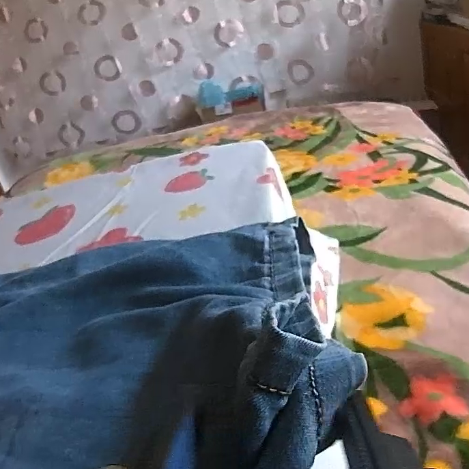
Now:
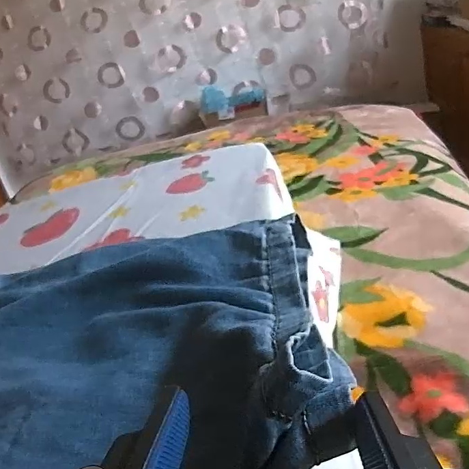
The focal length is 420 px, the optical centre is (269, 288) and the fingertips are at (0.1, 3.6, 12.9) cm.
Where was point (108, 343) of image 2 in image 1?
[100, 347]
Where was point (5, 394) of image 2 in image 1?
out of view
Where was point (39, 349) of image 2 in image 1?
[29, 354]
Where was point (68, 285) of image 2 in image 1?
[61, 288]
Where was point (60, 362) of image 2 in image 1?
[50, 369]
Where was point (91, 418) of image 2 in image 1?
[82, 424]
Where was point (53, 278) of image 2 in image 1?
[47, 280]
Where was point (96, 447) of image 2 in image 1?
[87, 453]
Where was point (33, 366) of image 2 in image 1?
[23, 373]
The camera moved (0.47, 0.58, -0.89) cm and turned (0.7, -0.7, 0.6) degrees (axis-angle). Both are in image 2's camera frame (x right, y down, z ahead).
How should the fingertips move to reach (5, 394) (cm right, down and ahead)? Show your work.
In image 1: out of view, so can't triangulate
Depth by eye: about 17.5 cm
Right of the camera: about -13.2 cm
Down from the camera: about 5.3 cm
Offset = (right, down, depth) - fingertips = (-13.2, 5.3, 17.5) - (0.1, 3.6, 12.9) = (-13.3, 1.7, 4.6) cm
Between the fingers? no
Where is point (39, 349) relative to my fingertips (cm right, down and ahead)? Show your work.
In image 1: (29, 354)
Lens distortion: too large to triangulate
Depth by eye: about 20.9 cm
Right of the camera: about -12.9 cm
Down from the camera: about 3.4 cm
Offset = (right, down, depth) - fingertips = (-12.9, 3.4, 20.9) - (0.1, 3.6, 12.9) = (-13.0, -0.2, 8.0) cm
Between the fingers? no
